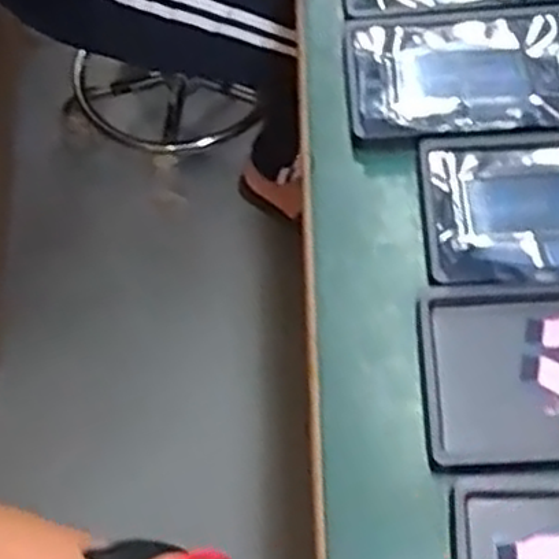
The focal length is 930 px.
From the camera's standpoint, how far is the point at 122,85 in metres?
1.327

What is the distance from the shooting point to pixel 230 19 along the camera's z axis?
36.51 inches

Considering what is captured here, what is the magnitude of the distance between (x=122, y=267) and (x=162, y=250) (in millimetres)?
61

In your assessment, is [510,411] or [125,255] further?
[125,255]

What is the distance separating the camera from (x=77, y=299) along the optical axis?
1325mm

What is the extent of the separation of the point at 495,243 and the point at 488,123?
7.7 cm

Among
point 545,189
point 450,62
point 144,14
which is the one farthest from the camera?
point 144,14

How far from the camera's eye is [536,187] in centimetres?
50.0

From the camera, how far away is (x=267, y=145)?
1.296 m

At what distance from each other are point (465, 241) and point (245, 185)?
0.853 meters

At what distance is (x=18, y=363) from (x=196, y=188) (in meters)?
0.339

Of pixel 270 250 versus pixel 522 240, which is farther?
pixel 270 250

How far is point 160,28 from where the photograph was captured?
3.123 feet

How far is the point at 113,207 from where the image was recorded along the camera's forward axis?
1.335 meters

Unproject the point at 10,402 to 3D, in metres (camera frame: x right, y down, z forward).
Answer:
(-0.358, 0.161, 1.289)

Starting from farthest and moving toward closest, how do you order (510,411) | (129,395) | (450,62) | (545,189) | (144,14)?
(129,395)
(144,14)
(450,62)
(545,189)
(510,411)

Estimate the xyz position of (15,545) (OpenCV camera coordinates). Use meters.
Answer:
(-0.104, 0.105, 0.386)

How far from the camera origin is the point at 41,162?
1.350 m

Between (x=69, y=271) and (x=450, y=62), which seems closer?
(x=450, y=62)

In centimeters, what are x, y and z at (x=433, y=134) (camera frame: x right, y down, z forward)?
(8.7, -8.1, 51.2)

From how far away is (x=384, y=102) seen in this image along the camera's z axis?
53.8cm

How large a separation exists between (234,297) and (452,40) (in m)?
0.786

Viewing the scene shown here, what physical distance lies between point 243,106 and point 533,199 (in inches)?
36.06
